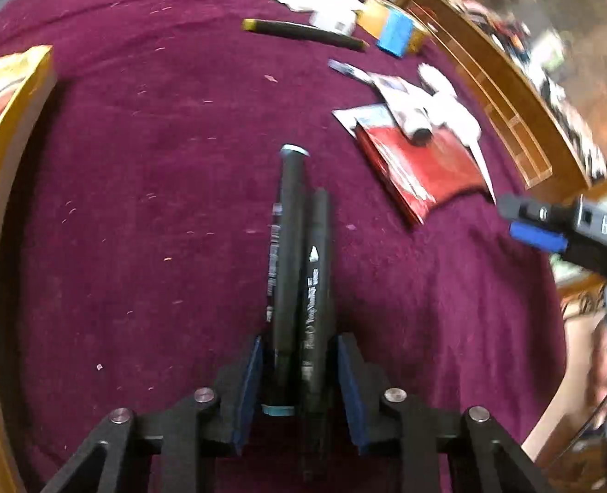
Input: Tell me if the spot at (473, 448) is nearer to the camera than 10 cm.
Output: Yep
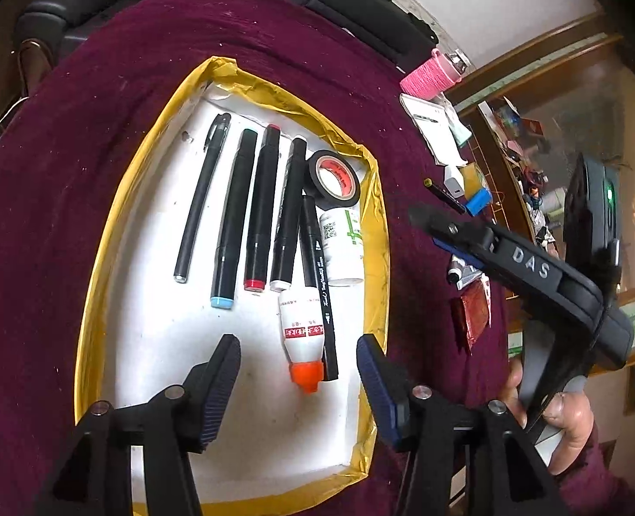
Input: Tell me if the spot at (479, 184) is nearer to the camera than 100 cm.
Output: Yep
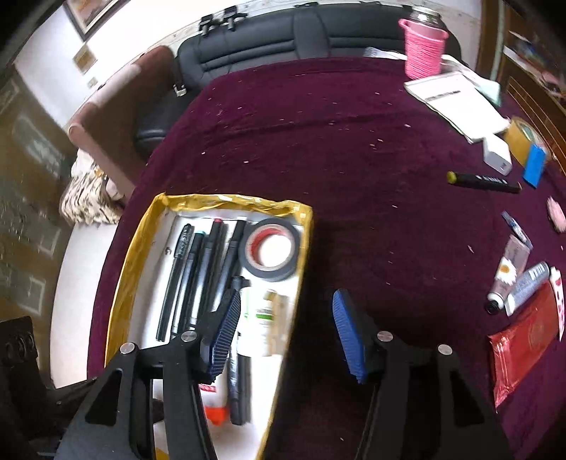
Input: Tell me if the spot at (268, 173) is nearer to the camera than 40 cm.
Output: Yep
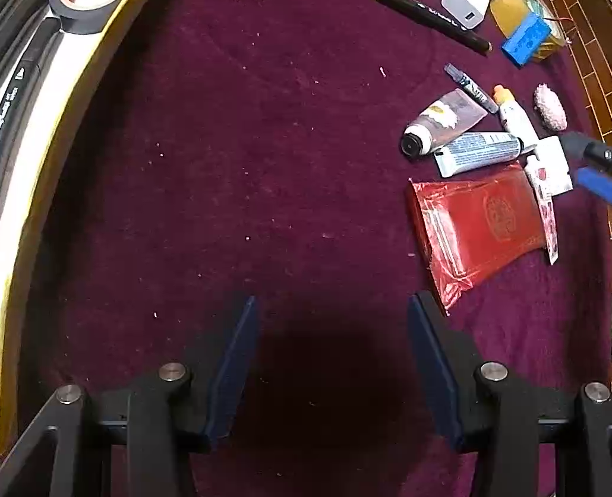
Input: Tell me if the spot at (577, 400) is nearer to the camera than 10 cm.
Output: Yep
